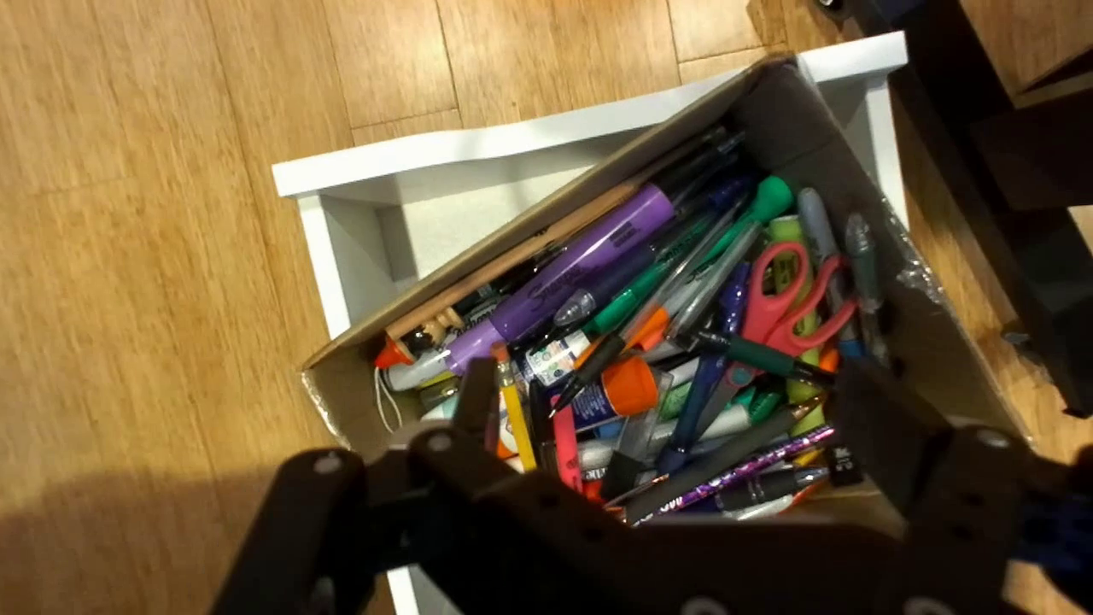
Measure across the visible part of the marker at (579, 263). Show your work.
Real span ≈ 17.6 cm
Edges: (446, 364), (738, 144)
Span in the image = √((738 − 446)² + (364 − 144)²) = 366 px
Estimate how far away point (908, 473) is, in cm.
12.9
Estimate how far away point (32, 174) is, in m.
0.778
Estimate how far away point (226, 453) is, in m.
0.815
